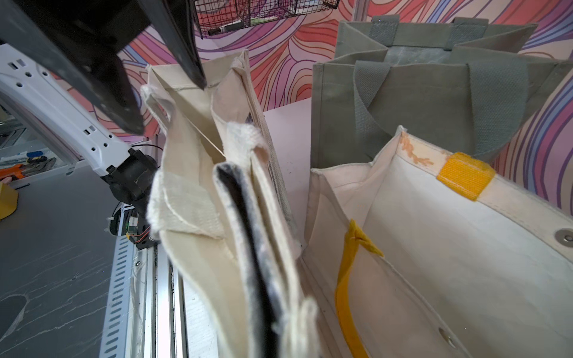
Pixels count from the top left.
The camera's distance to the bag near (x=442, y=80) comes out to 23.5 cm.
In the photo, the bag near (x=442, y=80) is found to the right of the gripper.
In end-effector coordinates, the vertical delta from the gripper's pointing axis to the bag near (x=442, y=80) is 8.0 cm up.
